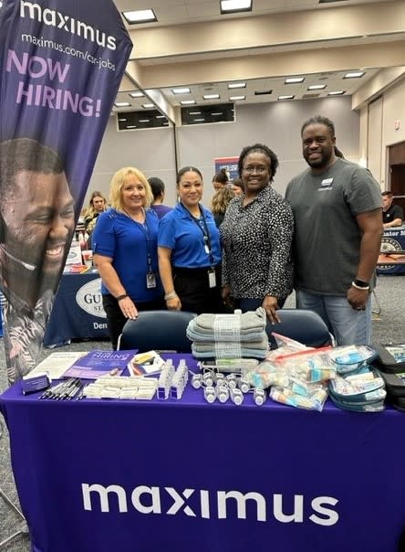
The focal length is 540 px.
**Question:** What does the maximus logo on banner at (x=207, y=504) measure lengthwise?
**Answer:** It's 0.94 metres long.

**Question:** Which has the lower depth value, the lanyard at (x=203, y=231) or the maximus logo on banner at (x=207, y=504)?
**Answer:** The maximus logo on banner is nearer the lens.

**Question:** Camera distance of the blonde woman at (x=127, y=251)?
**Answer:** About 2.87 metres from the camera.

**Question:** Estimate how far from the lens the woman in patterned blouse at (x=256, y=238) is.
**Answer:** 2.67 metres from the camera.

